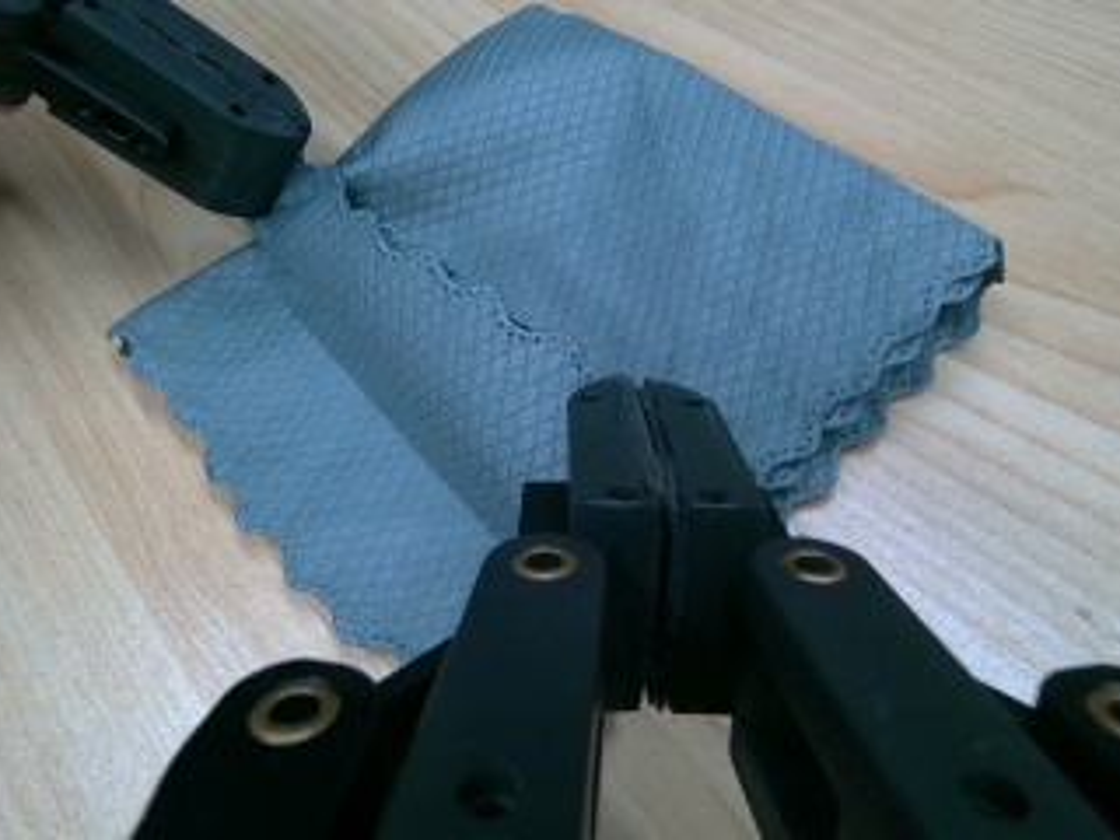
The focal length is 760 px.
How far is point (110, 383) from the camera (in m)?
0.154
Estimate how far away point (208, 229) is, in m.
0.173
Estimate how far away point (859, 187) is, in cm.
11.9
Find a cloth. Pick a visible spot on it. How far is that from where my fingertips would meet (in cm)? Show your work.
Where the fingertips would meet: pixel (632, 478), depth ≈ 11.2 cm
Cloth: pixel (575, 225), depth ≈ 13.7 cm
Ahead = object depth - fingertip depth = 13.7 - 11.2 = 2.5 cm
Right of the fingertips ≈ -0.8 cm
Down from the fingertips ≈ -4.4 cm
Distance = √(ahead² + right² + down²) = √(2.5² + (-0.8)² + (-4.4)²) = 5.1 cm
